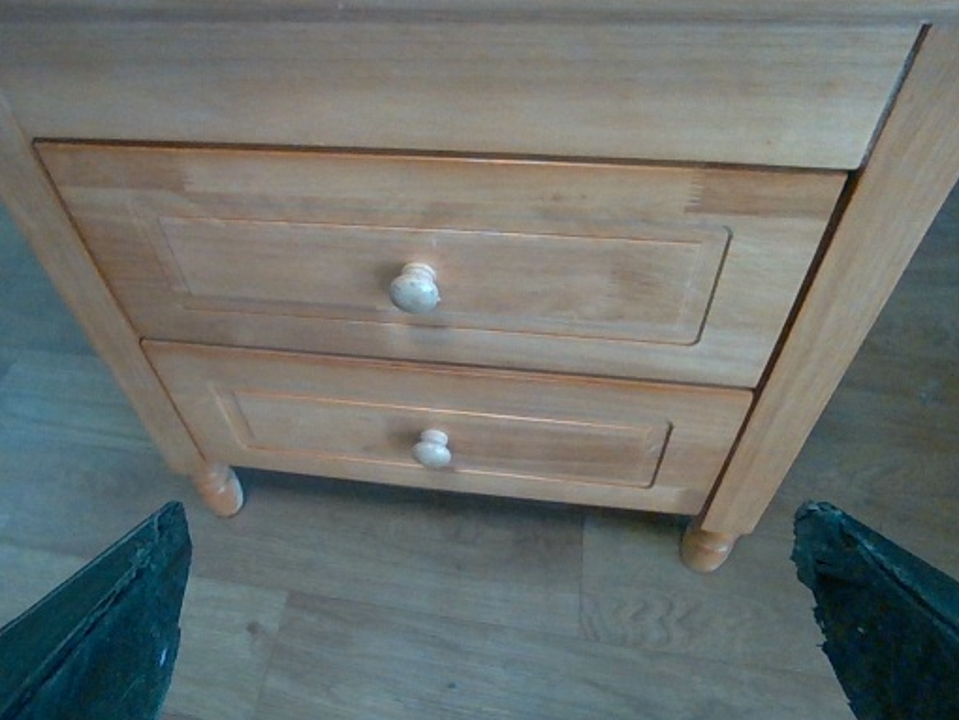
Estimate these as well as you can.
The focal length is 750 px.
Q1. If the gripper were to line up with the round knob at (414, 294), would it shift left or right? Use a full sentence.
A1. In the photo, the round knob at (414, 294) is found to the left of the gripper.

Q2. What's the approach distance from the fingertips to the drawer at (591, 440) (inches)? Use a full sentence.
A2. The approach-axis offset between the TCP and the drawer at (591, 440) is 12.1 inches.

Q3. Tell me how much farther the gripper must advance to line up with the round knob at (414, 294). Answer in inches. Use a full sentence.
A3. The approach depth from the fingertips to the round knob at (414, 294) is about 10.2 inches.

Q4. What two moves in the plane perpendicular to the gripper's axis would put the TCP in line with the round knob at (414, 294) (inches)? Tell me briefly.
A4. Shift 0.5 inches to the left and 3.5 inches down.

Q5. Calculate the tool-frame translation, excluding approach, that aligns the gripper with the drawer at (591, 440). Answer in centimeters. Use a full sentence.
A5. The gripper should go 9.8 centimeters to the right and 21.4 centimeters down.

